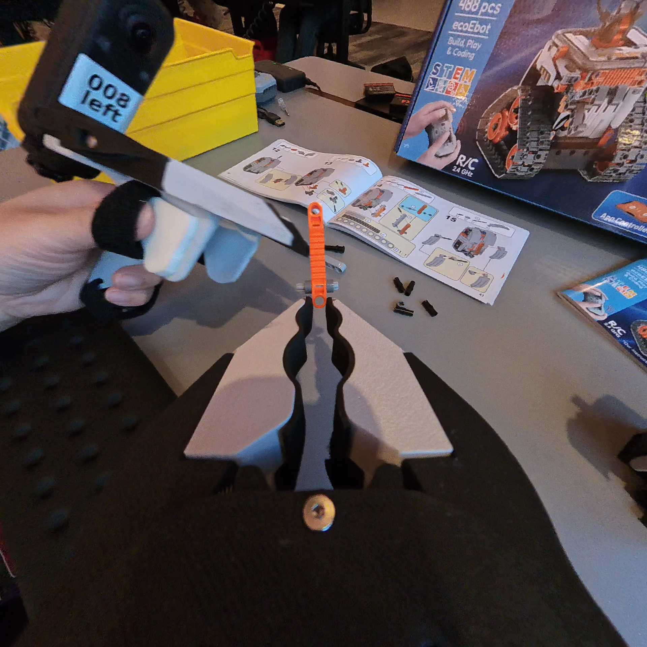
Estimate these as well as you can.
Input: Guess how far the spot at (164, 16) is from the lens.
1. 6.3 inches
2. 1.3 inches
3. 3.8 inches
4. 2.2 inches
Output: 1
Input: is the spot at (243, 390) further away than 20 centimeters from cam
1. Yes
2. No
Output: 2
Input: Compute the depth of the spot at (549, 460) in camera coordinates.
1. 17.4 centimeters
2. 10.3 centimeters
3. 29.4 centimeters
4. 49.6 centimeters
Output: 1
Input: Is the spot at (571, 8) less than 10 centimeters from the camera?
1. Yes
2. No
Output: 2
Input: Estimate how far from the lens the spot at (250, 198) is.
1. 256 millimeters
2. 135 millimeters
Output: 2
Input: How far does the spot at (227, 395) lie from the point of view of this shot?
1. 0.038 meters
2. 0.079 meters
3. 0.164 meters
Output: 2
